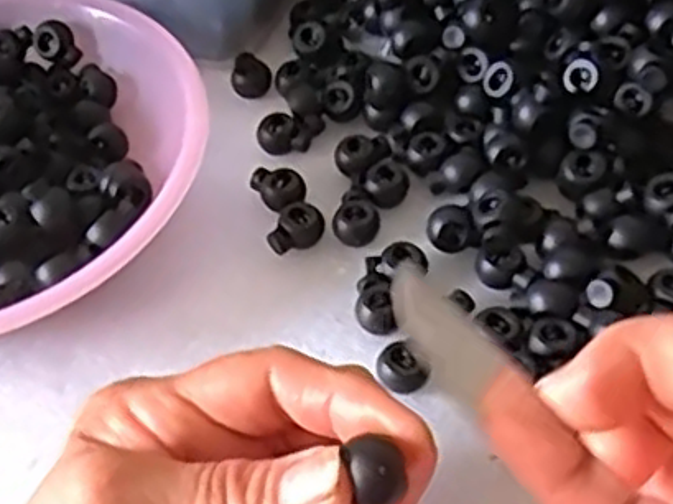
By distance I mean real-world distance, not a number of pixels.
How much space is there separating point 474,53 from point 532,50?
0.084ft

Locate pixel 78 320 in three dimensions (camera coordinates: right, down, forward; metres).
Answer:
(-0.096, 0.025, 0.353)

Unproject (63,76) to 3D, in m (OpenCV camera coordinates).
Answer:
(-0.121, -0.078, 0.421)

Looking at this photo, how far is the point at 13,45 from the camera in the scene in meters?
0.425

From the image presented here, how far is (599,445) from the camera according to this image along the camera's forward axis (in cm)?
22.3

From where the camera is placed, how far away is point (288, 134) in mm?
398

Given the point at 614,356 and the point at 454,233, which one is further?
the point at 454,233

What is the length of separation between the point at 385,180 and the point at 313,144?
0.041 meters

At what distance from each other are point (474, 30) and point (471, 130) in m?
0.040

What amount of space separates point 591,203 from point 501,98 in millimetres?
55

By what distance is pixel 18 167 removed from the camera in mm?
375

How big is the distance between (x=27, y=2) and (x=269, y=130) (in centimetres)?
12.8

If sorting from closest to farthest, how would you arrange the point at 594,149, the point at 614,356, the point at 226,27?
the point at 614,356
the point at 594,149
the point at 226,27

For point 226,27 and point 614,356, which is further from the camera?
point 226,27

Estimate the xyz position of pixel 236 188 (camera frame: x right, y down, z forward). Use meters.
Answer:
(-0.040, -0.025, 0.383)

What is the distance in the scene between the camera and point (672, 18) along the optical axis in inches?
14.87

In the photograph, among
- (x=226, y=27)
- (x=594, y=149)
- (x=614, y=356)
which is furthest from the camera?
(x=226, y=27)

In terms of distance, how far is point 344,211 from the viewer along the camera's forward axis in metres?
0.367

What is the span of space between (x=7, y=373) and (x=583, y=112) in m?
0.232

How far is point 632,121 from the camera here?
37.3 centimetres

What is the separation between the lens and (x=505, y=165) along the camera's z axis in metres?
0.375

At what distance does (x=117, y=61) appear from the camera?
0.418 meters
